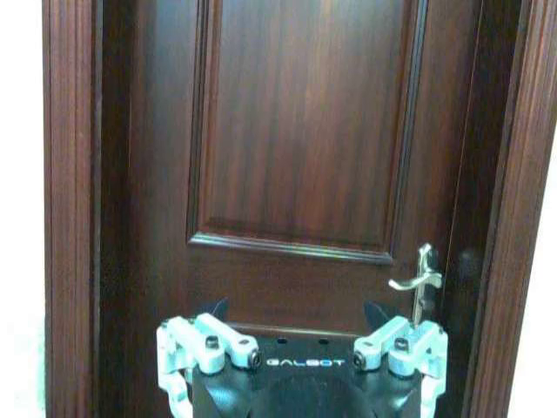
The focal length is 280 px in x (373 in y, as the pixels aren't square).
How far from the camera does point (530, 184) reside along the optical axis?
49.2 centimetres

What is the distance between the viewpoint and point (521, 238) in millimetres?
501

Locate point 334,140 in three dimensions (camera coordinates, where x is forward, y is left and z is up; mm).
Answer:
(520, -93, 96)

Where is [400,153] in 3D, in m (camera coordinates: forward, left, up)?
(0.529, -0.218, 0.080)

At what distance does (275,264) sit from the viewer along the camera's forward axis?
53.7 centimetres

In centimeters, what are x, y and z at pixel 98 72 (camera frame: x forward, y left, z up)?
(42.1, 27.5, 15.4)

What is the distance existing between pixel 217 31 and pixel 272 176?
20.8cm

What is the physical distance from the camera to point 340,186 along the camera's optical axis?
52.9 cm

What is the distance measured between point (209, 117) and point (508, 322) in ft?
1.986

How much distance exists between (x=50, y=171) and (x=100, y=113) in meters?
0.099

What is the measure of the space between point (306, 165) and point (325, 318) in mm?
227

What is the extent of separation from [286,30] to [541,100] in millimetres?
430

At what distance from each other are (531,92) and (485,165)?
0.335ft

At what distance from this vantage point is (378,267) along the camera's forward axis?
544 mm

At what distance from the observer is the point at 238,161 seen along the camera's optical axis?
0.517 meters

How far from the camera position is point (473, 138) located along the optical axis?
1.705ft

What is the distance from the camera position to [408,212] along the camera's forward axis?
542 millimetres

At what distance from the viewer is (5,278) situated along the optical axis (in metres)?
0.462
